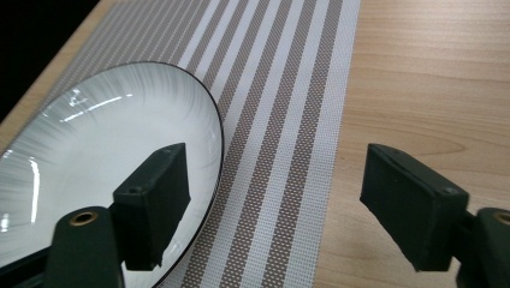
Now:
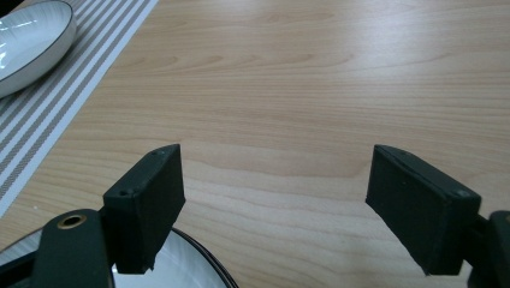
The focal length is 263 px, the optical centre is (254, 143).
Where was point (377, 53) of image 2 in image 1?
out of view
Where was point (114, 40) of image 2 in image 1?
[293, 159]
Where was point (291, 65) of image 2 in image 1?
out of view
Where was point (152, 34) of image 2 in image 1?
hidden
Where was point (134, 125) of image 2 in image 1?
out of view
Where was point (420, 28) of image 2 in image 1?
out of view
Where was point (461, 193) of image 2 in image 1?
on the gripper
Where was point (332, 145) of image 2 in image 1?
out of view
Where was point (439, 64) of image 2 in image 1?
out of view
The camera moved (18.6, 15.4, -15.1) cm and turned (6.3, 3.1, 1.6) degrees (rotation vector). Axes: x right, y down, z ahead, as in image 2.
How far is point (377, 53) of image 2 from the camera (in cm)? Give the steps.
In image 1: out of view, so can't triangulate
Depth ≈ 20.5 cm
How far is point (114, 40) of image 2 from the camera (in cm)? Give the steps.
In image 1: (293, 159)
Lens distortion: small
With the camera's turn undone = (293, 159) rotated by (-6.3, -3.1, -1.6) degrees = (280, 187)
Disparity in x = 280 - 114 = 166 px
Pixels from centre = 280 - 254 = 26 px
Depth = (focal length · move right - pixels from centre · move ahead) / disparity = (263 · 18.6 - 26 · (-15.1)) / 166 = (4891.8 - (-392.6)) / 166 = 5284.4 / 166 = 31.8 cm
